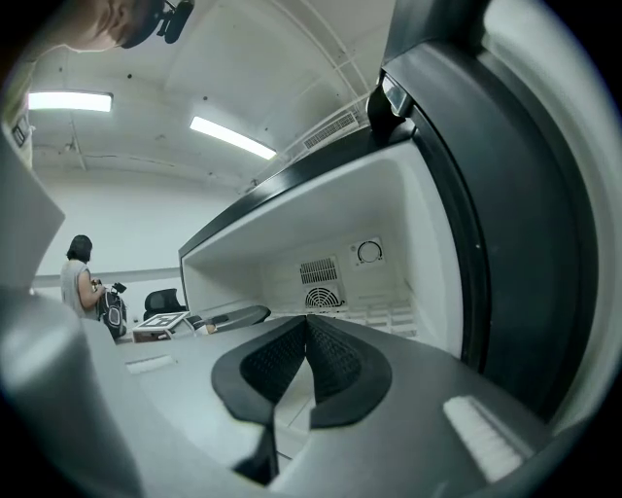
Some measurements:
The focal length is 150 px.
depth reading for the round fan vent at (319, 298)	0.32 m
depth reading for the spot at pixel (343, 159)	0.09 m
depth reading for the spot at pixel (293, 155)	2.54 m
